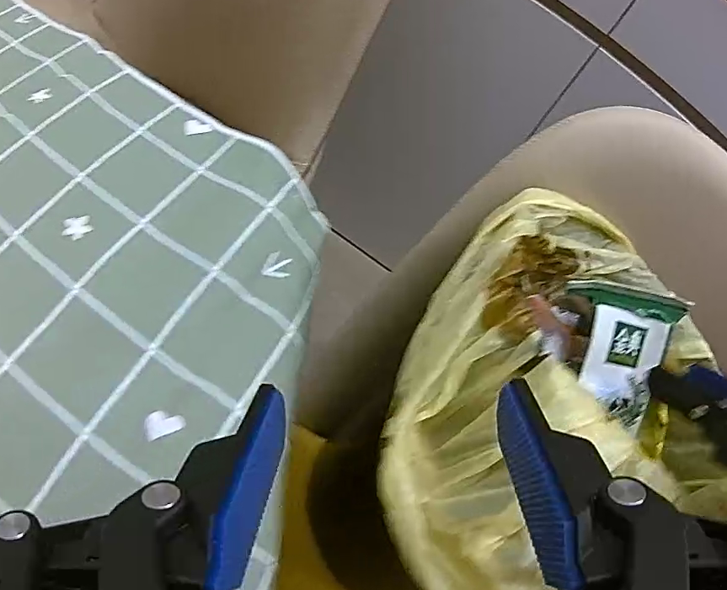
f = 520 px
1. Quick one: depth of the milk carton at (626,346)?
27.8 centimeters
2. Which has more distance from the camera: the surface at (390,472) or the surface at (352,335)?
the surface at (352,335)
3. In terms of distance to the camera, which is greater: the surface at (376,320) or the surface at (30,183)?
the surface at (376,320)
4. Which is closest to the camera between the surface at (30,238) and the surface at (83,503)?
the surface at (83,503)
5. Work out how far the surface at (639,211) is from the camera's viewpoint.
32.0 centimeters
